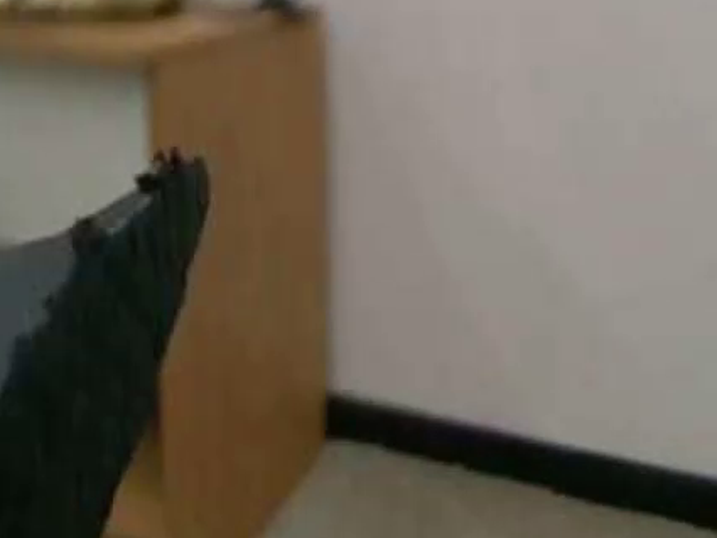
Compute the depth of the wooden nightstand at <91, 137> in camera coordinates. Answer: about 78.2cm
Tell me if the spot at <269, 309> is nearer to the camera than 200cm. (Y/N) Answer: Y
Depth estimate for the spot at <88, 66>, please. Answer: about 76.6cm
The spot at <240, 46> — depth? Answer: about 85.8cm
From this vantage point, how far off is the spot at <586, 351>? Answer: about 96.9cm
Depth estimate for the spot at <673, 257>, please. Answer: about 90.4cm
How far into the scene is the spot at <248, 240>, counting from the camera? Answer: about 91.3cm
